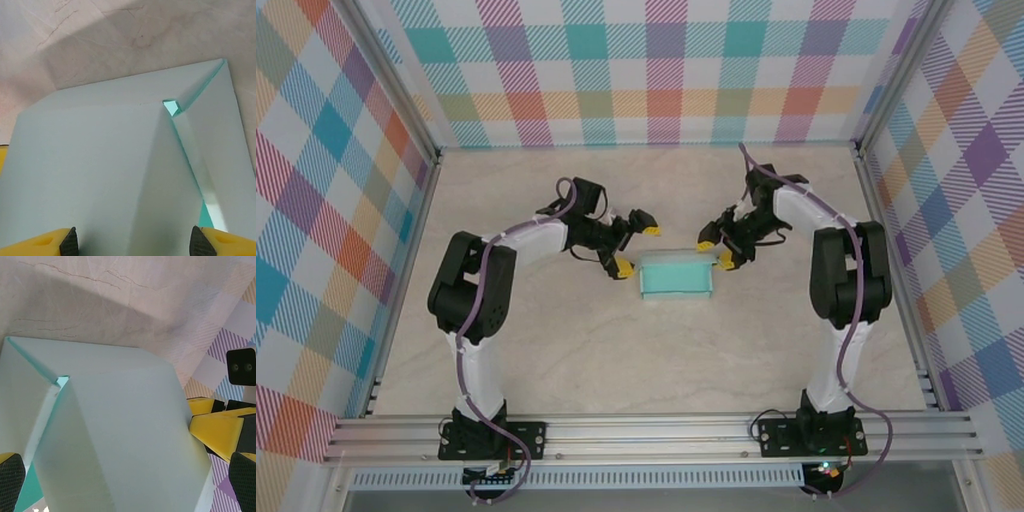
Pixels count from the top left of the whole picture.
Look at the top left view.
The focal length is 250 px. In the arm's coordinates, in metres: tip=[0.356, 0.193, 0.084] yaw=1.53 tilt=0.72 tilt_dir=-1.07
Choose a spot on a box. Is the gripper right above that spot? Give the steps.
Box: at (107, 159)
Where the gripper would land: (133, 240)
Offset right in the image ≈ -0.023 m
Offset up in the image ≈ 0.019 m
Image right, in the arm's axes = (cos(yaw), sin(yaw)) = (cos(1.53), sin(1.53)) = (0.041, 0.999)
Image up, in the arm's axes = (-sin(yaw), cos(yaw)) = (-0.999, 0.041)
Move = offset right × image right + offset up × image up = -0.023 × (0.041, 0.999) + 0.019 × (-0.999, 0.041) = (-0.020, -0.022) m
Goal = tip + move = (0.356, 0.193) + (-0.020, -0.022) = (0.336, 0.171) m
Distance to move = √((-0.020)² + (-0.022)²) = 0.030 m
Lined up (within 0.02 m)? 0.030 ≥ 0.02, so no
